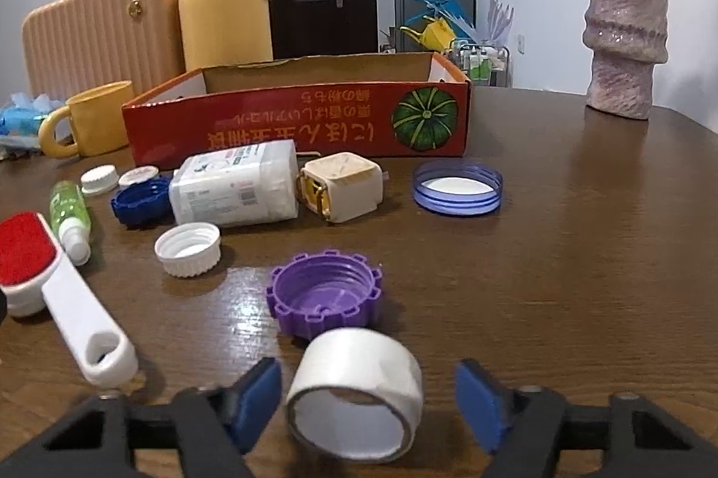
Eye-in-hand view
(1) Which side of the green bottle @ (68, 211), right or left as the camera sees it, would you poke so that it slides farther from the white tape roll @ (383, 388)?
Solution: Right
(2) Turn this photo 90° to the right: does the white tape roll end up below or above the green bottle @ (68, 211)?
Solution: Below
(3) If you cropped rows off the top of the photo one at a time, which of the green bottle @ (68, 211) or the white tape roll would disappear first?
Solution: The green bottle
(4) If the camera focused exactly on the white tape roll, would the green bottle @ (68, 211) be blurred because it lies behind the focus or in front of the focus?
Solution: Behind the focus
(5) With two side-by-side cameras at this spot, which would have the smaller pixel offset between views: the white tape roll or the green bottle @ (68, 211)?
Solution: The green bottle
